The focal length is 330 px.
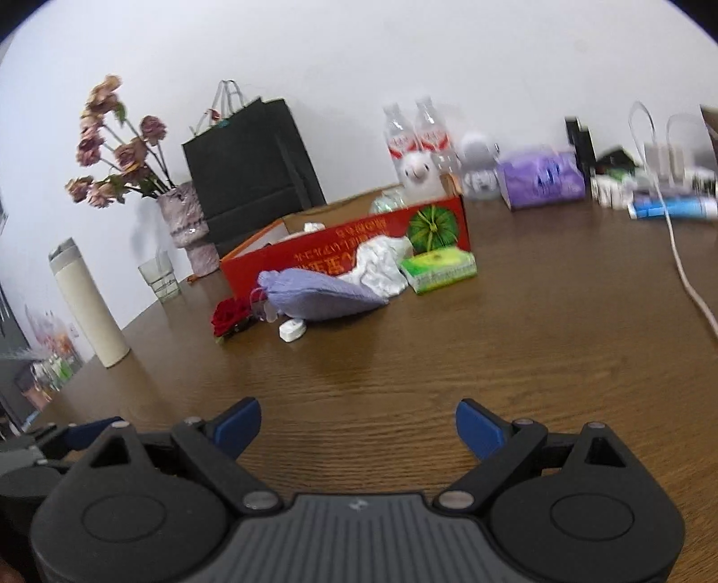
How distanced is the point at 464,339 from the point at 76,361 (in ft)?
6.72

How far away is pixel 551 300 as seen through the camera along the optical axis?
233mm

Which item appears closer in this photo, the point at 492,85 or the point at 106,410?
the point at 106,410

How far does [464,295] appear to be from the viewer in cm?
28.2

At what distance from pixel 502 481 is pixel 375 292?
0.27m

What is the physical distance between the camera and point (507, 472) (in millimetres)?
64

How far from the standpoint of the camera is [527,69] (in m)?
0.46

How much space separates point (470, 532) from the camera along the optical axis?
4.6 cm

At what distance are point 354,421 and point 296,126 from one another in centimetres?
65.9

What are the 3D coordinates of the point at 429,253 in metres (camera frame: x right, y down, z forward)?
(0.072, -0.073, 0.338)

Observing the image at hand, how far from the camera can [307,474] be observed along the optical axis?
0.558 feet

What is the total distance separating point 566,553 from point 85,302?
23.45 inches

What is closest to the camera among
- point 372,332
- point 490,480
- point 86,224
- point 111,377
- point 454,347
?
point 490,480

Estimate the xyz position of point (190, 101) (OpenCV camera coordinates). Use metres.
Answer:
(-0.424, -0.556, 0.619)

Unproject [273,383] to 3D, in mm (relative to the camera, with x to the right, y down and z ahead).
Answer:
(-70, 49, 261)

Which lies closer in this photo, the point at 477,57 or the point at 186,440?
the point at 186,440

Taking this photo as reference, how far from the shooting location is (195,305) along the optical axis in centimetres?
55.2

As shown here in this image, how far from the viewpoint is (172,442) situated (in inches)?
3.06

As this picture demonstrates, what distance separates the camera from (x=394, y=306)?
30.6 cm

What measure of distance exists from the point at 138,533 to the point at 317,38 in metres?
0.79

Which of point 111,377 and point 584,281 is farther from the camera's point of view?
point 111,377

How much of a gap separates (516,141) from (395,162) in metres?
0.26

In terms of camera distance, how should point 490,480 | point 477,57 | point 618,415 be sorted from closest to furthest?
point 490,480
point 618,415
point 477,57
